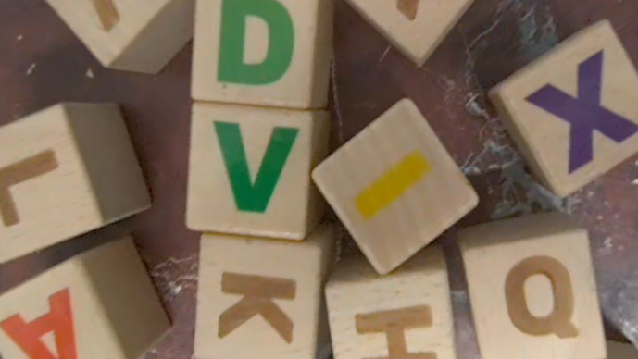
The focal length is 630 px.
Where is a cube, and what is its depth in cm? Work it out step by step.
Position in the image: (577, 105)
Edges: (545, 54), (613, 168)
Span in pixels = √((613 − 545)² + (168 − 54)²) = 133 px
True span ≈ 2.9 cm
Depth = focal length × true span / span in pixels = 630 × 2.9 / 133 = 13.7 cm
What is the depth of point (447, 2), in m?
0.146
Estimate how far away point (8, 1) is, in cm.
18.3
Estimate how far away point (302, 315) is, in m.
0.151
